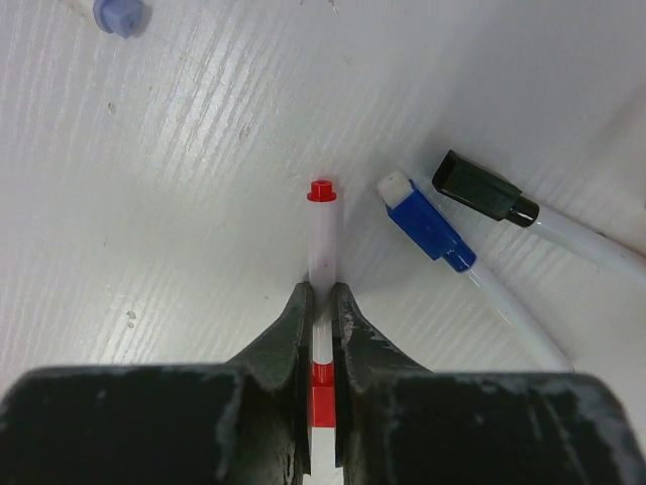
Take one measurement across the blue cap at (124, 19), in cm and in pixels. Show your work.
Real size ≈ 1.2 cm
Endpoints: (95, 19), (141, 19)
Size in pixels = 141 - 95 = 46 px
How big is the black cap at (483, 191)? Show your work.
Real size ≈ 3.4 cm
Endpoints: (439, 168), (535, 219)
Size in pixels = √((535 - 439)² + (219 - 168)²) = 109 px
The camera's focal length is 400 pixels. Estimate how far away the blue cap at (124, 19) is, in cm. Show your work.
Depth = focal length · real size / size in pixels = 400 · 1.2 / 46 = 10.4 cm
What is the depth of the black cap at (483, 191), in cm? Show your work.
Depth = focal length · real size / size in pixels = 400 · 3.4 / 109 = 12.5 cm
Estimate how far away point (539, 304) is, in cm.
14.6
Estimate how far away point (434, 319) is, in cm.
15.2
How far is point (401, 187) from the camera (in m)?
0.12
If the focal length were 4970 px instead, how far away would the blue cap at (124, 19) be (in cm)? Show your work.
Depth = focal length · real size / size in pixels = 4970 · 1.2 / 46 = 129.7 cm
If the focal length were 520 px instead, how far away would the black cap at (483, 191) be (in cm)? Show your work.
Depth = focal length · real size / size in pixels = 520 · 3.4 / 109 = 16.2 cm
